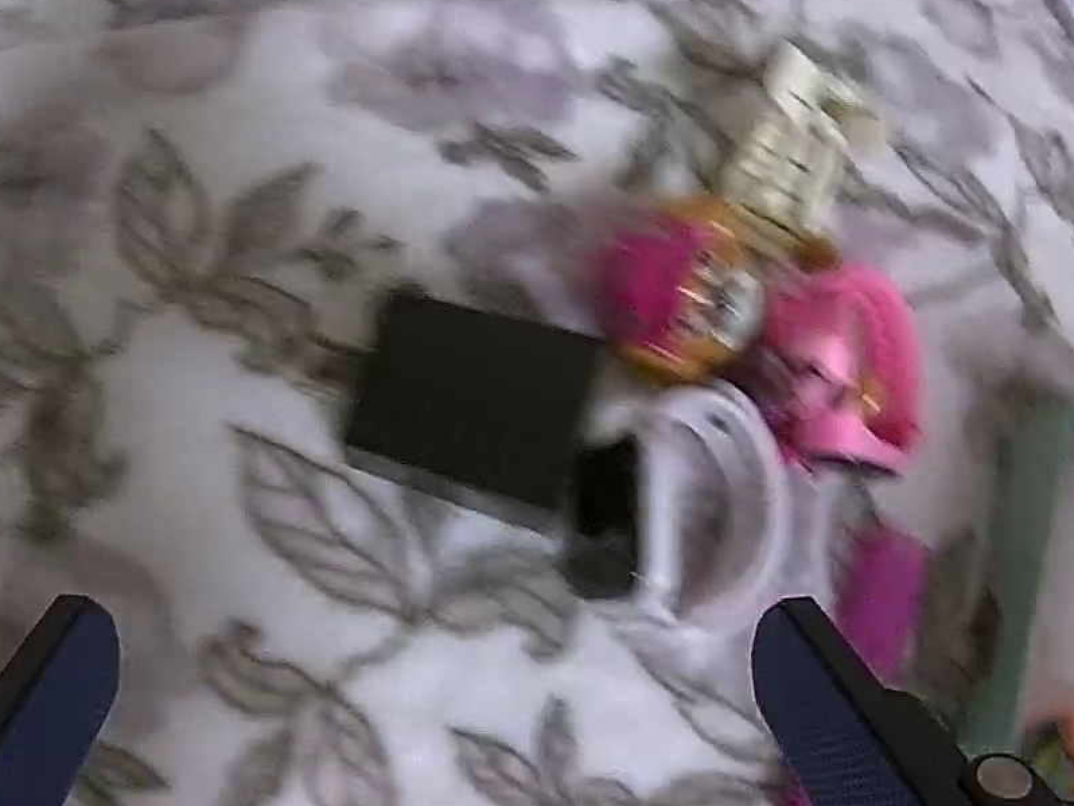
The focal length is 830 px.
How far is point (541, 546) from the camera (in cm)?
19.6
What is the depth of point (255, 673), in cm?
18.1
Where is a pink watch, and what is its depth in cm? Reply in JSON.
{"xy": [852, 369], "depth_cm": 16.4}
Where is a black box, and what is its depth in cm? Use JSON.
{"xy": [475, 416], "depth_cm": 17.6}
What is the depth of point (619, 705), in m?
0.184
